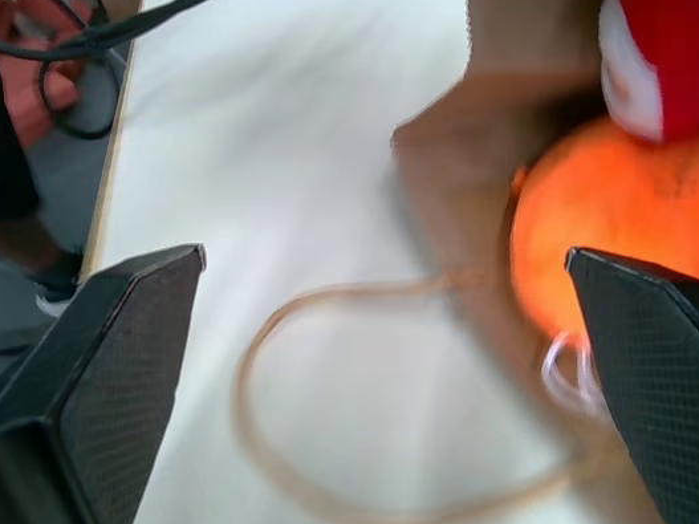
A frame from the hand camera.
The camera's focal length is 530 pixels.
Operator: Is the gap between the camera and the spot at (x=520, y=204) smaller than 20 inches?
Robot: Yes
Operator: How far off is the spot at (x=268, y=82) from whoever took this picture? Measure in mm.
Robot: 321 millimetres
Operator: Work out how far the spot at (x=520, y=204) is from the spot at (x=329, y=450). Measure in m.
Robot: 0.104 metres
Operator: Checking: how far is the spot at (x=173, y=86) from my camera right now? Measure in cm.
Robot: 32.8 centimetres
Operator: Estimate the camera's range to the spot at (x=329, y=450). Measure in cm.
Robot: 17.4 centimetres
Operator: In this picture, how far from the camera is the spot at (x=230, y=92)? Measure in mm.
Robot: 319 millimetres
